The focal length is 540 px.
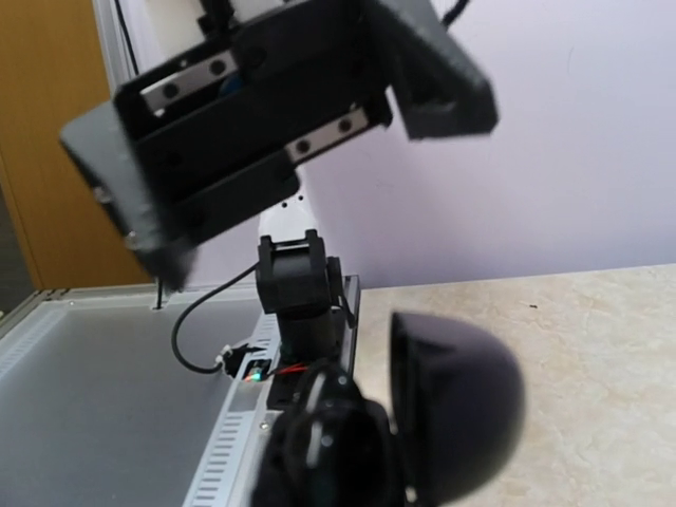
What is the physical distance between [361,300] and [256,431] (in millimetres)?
282

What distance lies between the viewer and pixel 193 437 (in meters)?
0.506

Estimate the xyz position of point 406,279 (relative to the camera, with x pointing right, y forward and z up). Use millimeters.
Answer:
(111, 811, -38)

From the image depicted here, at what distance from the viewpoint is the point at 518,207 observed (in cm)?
75.3

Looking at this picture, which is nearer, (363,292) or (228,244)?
(363,292)

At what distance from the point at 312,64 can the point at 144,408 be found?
478mm

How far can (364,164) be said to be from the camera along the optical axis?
0.750 meters

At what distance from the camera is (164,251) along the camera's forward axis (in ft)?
0.422

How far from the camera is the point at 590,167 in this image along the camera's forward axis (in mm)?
720

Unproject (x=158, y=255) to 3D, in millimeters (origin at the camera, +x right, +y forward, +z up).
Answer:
(-42, 128, 0)

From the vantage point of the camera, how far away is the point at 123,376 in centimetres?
62.3

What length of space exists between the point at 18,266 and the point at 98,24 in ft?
8.015

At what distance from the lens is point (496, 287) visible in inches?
28.37

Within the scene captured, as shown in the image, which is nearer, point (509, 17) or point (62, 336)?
point (509, 17)

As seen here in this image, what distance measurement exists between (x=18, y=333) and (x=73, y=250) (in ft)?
2.663

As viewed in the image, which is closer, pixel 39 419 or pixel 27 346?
pixel 39 419

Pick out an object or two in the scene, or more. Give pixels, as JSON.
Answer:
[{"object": "black charging case", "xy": [454, 401]}]

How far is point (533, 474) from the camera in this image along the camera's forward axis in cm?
40.9
